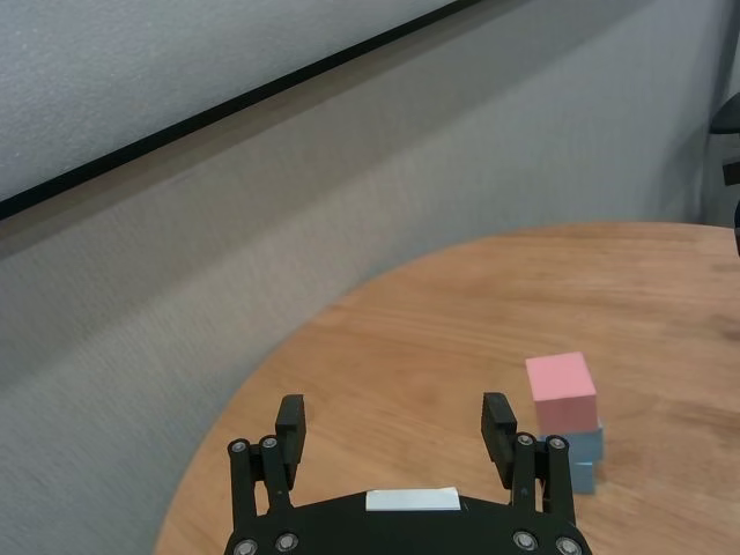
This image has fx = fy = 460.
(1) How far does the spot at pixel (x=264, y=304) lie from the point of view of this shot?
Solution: 19 inches
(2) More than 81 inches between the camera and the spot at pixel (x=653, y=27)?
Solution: no
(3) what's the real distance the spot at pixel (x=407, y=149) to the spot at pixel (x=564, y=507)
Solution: 19 inches
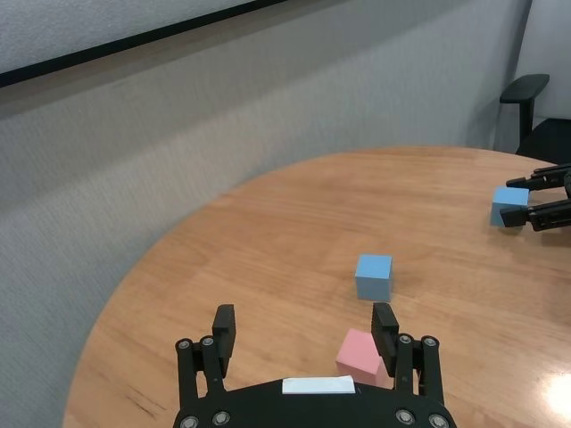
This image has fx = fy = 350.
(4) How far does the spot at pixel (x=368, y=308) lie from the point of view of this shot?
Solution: 12 inches
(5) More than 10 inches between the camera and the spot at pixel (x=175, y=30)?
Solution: yes
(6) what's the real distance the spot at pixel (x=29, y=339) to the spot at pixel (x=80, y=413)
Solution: 8 inches
